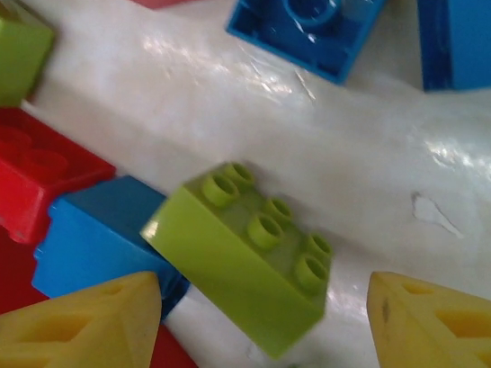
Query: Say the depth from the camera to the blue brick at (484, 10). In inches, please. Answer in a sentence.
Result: The distance between the lens and the blue brick at (484, 10) is 2.6 in.
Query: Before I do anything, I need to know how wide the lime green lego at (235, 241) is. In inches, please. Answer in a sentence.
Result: Edge to edge, the lime green lego at (235, 241) spans 1.8 in.
